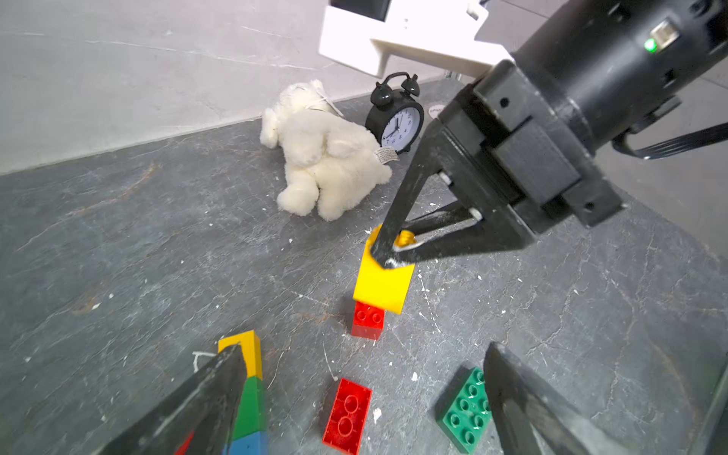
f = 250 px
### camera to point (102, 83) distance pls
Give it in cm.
39.4 centimetres

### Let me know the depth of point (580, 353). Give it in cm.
30.4 centimetres

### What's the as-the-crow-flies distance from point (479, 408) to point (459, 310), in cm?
10.0 centimetres

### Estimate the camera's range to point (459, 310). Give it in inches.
12.6 inches

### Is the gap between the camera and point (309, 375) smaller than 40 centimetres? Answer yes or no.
yes

